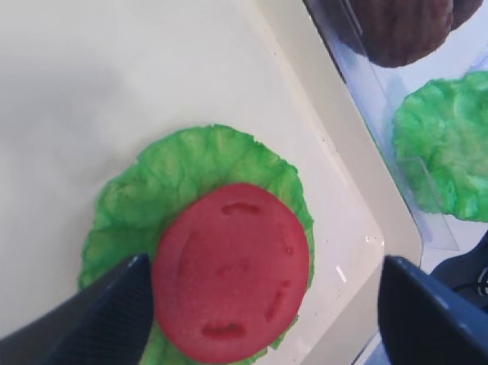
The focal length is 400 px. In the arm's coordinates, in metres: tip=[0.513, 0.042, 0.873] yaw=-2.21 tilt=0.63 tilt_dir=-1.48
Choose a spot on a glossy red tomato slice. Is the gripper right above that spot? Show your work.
Glossy red tomato slice: pixel (232, 265)
Going straight down, the gripper lands at: (202, 248)
Error right in the picture ~ 0.014 m
Error up in the picture ~ -0.008 m
Picture right, in the arm's axes = (cos(yaw), sin(yaw)) = (cos(-2.21), sin(-2.21)) = (-0.597, -0.803)
Picture up, in the arm's axes = (-sin(yaw), cos(yaw)) = (0.803, -0.597)
Move = error right * picture right + error up * picture up = 0.014 * (-0.597, -0.803) + (-0.008) * (0.803, -0.597) = (-0.015, -0.006) m
New position = tip + move = (0.513, 0.042) + (-0.015, -0.006) = (0.498, 0.036) m
Distance to move = sqrt((-0.015)**2 + (-0.006)**2) = 0.016 m
Lined up (within 0.02 m)? 0.016 < 0.02, so yes
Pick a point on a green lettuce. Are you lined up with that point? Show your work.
Green lettuce: pixel (462, 124)
Going straight down, the gripper lands at: (202, 248)
Error right in the picture ~ 0.178 m
Error up in the picture ~ 0.066 m
Picture right, in the arm's axes = (cos(yaw), sin(yaw)) = (cos(-2.21), sin(-2.21)) = (-0.597, -0.803)
Picture up, in the arm's axes = (-sin(yaw), cos(yaw)) = (0.803, -0.597)
Move = error right * picture right + error up * picture up = 0.178 * (-0.597, -0.803) + 0.066 * (0.803, -0.597) = (-0.053, -0.182) m
New position = tip + move = (0.513, 0.042) + (-0.053, -0.182) = (0.460, -0.140) m
Distance to move = sqrt((-0.053)**2 + (-0.182)**2) = 0.190 m
Lined up (within 0.02 m)? 0.190 >= 0.02, so no
